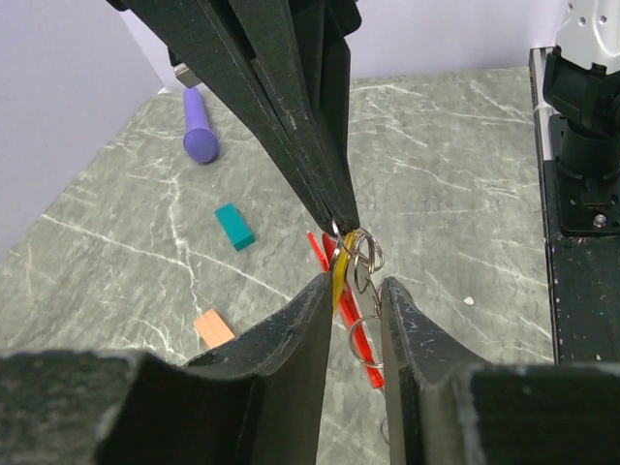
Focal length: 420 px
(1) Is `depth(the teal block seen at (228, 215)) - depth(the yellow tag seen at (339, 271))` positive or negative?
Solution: positive
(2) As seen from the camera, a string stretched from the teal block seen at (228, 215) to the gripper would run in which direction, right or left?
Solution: right
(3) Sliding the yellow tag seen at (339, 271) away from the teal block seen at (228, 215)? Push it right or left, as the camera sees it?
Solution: right
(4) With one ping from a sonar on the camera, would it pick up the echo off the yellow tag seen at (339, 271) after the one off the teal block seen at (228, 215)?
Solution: no
